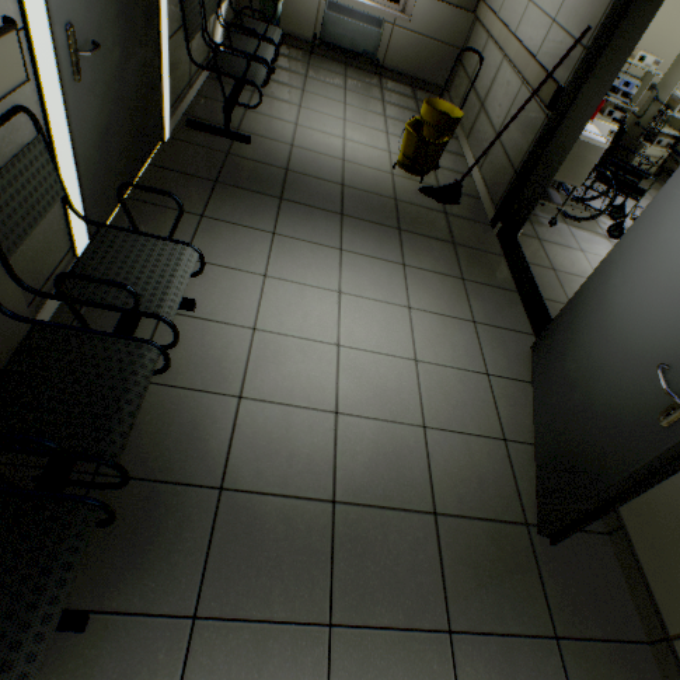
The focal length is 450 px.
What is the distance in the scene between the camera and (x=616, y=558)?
84.5 inches

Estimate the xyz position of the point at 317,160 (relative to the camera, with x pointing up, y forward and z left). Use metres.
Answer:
(1.65, 4.33, 0.20)

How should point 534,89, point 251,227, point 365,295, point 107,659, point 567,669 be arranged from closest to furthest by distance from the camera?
point 107,659 → point 567,669 → point 365,295 → point 251,227 → point 534,89

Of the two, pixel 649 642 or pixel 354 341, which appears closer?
pixel 649 642

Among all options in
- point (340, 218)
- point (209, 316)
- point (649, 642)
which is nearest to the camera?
point (649, 642)

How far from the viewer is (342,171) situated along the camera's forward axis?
4.31 metres

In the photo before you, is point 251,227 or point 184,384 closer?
point 184,384

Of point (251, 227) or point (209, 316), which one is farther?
point (251, 227)

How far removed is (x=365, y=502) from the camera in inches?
80.0

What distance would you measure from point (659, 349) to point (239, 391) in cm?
191

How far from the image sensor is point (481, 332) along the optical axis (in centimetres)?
316

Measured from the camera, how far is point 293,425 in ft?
7.32

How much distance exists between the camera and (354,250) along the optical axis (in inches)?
136

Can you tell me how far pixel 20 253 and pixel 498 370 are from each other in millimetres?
2643

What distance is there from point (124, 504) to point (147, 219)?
6.48ft

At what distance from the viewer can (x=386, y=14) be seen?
6125mm

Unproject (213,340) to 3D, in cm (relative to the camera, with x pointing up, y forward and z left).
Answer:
(-1, 249, 69)

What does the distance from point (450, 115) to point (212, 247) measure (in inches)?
109

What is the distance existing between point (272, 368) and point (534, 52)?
398 centimetres

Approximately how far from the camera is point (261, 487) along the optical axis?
1964 mm

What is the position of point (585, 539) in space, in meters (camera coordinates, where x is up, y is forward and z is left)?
(-1.03, 2.18, -1.26)

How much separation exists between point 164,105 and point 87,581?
11.1 feet

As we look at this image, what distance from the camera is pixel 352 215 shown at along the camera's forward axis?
3.81m
